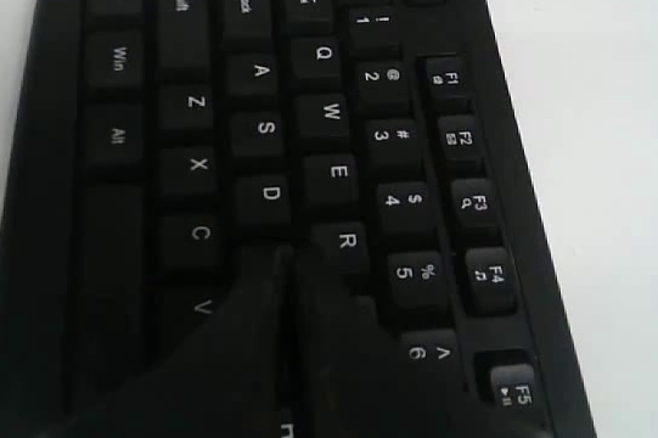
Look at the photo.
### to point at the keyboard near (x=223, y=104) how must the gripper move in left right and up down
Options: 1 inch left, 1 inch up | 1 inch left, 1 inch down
1 inch left, 1 inch up

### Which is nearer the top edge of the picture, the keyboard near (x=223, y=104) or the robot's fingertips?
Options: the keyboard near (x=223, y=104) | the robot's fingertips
the keyboard near (x=223, y=104)

